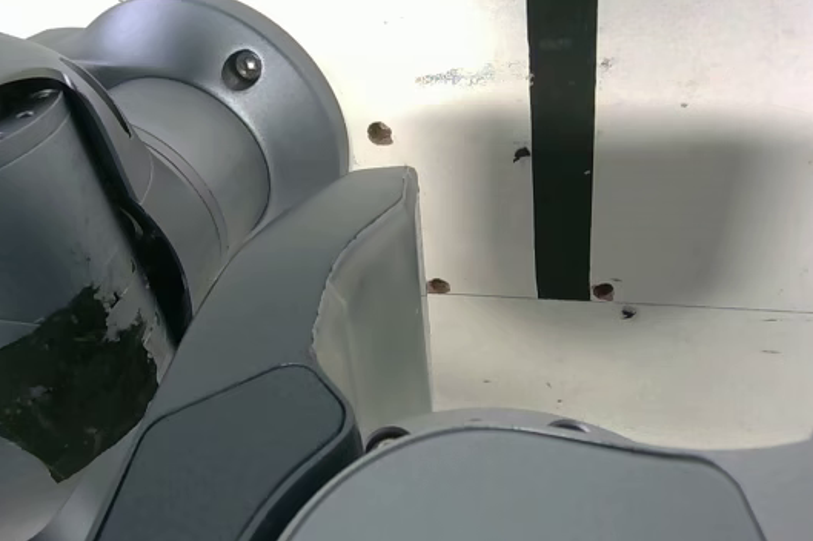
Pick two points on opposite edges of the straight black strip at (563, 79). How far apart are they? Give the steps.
Actual size ≈ 2.0 cm
Endpoints: (529, 79), (595, 79)
Apparent size = 595 − 529 = 66 px
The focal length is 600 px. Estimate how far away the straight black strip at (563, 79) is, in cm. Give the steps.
Distance from the camera = focal length × actual size ÷ apparent size = 600 × 2.0 ÷ 66 = 18.2 cm
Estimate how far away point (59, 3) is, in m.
0.210
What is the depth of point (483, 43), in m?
0.185
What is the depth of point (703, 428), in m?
0.260
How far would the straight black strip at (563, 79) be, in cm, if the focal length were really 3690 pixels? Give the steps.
Distance from the camera = focal length × actual size ÷ apparent size = 3690 × 2.0 ÷ 66 = 111.8 cm
